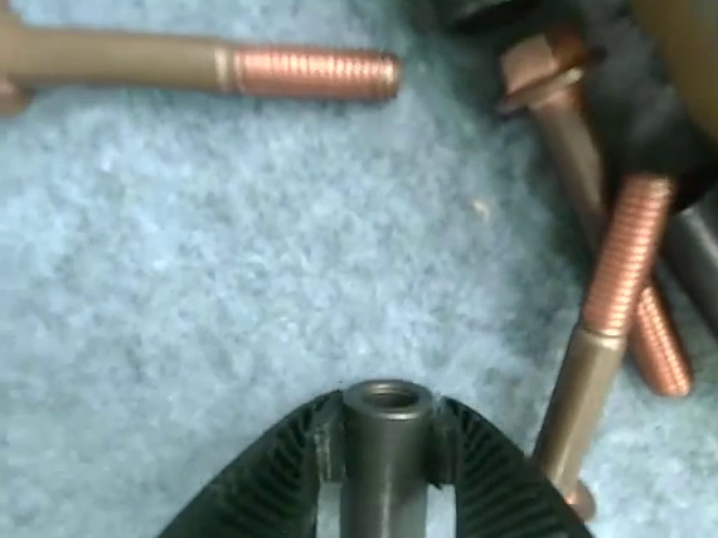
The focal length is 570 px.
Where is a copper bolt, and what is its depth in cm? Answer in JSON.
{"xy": [597, 340], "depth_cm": 10.3}
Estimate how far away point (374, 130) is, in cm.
10.1
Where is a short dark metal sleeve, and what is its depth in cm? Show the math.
Location: (387, 412)
Edges: (344, 475), (426, 477)
Span in the image = √((426 − 344)² + (477 − 475)²) = 82 px
Actual span ≈ 1.6 cm
Depth = focal length × actual span ÷ span in the image = 570 × 1.6 ÷ 82 = 11.1 cm
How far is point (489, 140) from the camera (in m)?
0.102
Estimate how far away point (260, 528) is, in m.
0.084
